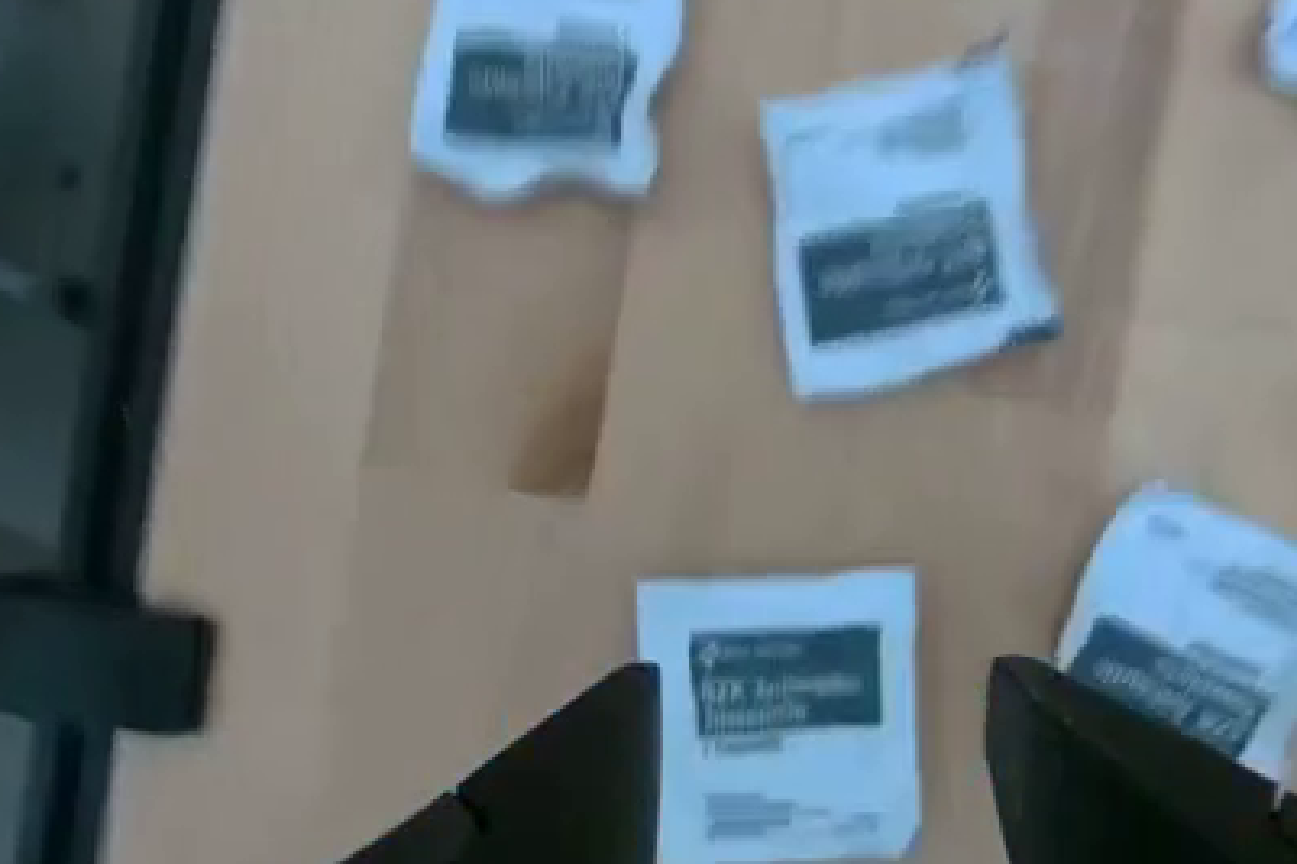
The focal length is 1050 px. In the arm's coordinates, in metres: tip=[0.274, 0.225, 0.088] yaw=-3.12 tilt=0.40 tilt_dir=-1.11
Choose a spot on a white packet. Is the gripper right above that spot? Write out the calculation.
White packet: pixel (784, 648)
Where the gripper would land: (859, 623)
Gap right in the image ≈ -0.014 m
Gap up in the image ≈ -0.005 m
Image right, in the arm's axes = (cos(yaw), sin(yaw)) = (cos(-3.12), sin(-3.12)) = (-1.000, -0.022)
Image up, in the arm's axes = (-sin(yaw), cos(yaw)) = (0.022, -1.000)
Move = gap right × image right + gap up × image up = -0.014 × (-1.000, -0.022) + (-0.005) × (0.022, -1.000) = (0.014, 0.005) m
Goal = tip + move = (0.274, 0.225) + (0.014, 0.005) = (0.288, 0.230) m
Length of the move = √(0.014² + 0.005²) = 0.015 m
Lined up (within 0.02 m)? 0.015 < 0.02, so yes
